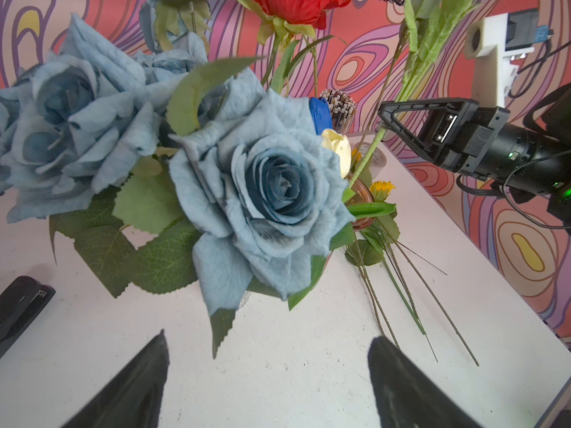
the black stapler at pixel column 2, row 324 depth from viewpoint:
27.7 cm
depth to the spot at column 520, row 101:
61.4 cm
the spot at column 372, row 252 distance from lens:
54.4 cm
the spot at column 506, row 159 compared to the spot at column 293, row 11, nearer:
The spot at column 293, row 11
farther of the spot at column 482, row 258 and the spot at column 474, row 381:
The spot at column 482, row 258
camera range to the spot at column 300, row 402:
36.5 cm
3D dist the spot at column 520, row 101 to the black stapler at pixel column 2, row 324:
102.1 cm
